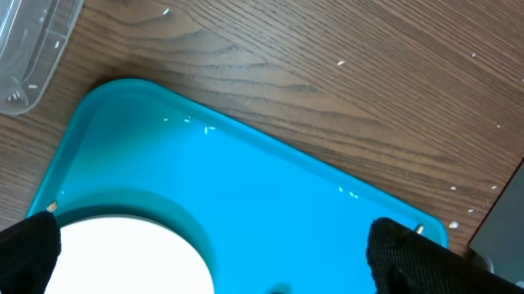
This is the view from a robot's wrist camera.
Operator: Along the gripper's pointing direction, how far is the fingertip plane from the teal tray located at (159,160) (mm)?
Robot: 169 millimetres
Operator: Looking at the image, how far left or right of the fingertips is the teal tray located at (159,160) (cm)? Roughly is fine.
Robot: 5 centimetres left
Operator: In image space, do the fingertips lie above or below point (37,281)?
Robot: above
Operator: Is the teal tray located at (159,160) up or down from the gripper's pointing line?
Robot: down
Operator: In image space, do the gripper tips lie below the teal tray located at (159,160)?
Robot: yes
